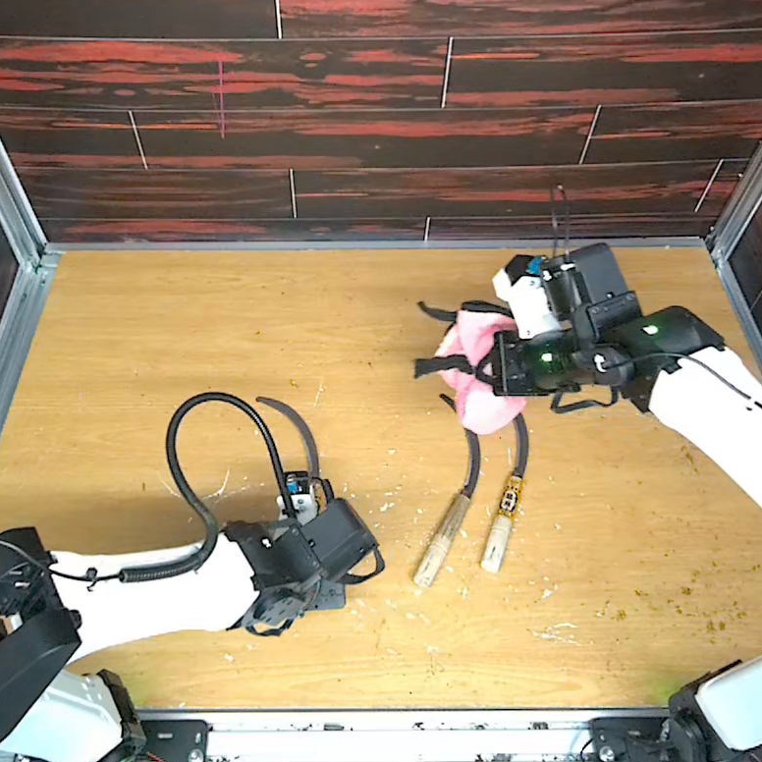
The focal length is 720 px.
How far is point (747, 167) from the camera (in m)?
1.129
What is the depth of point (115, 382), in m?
1.065
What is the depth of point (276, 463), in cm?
81.1
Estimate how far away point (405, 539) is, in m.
0.908
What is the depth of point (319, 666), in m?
0.815
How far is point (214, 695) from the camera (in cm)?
80.1
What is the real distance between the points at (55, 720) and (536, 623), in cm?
53.7
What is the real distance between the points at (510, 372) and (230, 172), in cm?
60.2
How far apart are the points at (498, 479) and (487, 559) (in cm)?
11.9
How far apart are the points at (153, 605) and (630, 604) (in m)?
0.609
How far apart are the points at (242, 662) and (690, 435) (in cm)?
55.4
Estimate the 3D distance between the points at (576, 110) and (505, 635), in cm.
70.7
